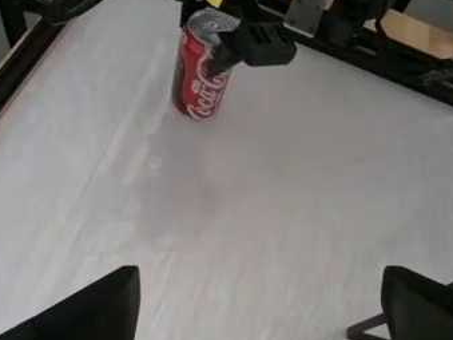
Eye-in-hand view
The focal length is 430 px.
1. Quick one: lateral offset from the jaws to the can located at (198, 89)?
3.5 cm left
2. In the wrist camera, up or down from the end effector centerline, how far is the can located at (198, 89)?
1.3 cm up
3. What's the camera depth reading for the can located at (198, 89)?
50.1 cm
